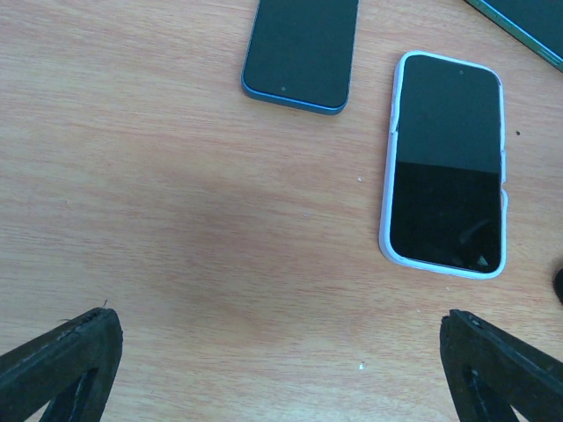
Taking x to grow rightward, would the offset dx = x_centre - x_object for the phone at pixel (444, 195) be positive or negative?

Negative

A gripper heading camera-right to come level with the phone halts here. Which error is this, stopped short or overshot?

Stopped short

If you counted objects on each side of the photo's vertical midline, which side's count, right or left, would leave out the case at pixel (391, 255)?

Left

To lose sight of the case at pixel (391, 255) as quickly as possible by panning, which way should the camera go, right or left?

Left

